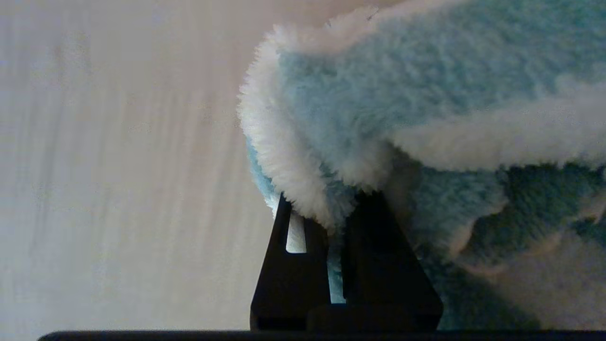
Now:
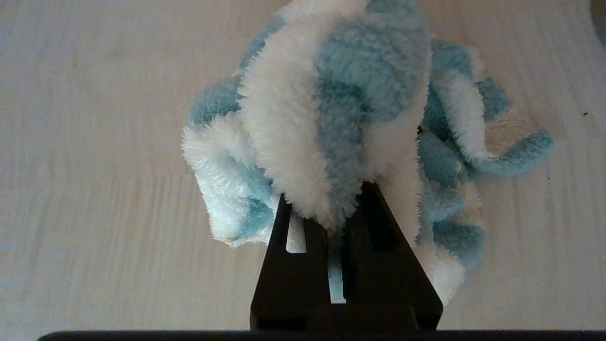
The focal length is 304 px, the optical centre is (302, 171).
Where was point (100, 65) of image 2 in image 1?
out of view
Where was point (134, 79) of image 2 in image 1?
out of view
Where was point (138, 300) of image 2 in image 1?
[208, 277]
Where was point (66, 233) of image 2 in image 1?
[89, 158]
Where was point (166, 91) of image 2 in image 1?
out of view
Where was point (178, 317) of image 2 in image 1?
hidden
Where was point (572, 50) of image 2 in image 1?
out of view
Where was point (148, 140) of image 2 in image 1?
[226, 17]
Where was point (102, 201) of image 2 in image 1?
[145, 115]
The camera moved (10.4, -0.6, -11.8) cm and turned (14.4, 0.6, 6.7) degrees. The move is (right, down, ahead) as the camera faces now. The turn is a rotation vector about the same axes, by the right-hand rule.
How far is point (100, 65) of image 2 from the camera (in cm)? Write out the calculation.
In image 1: out of view, so can't triangulate
Estimated depth ≈ 34.1 cm
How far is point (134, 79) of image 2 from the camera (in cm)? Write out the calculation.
In image 1: out of view, so can't triangulate
Estimated depth ≈ 32.7 cm
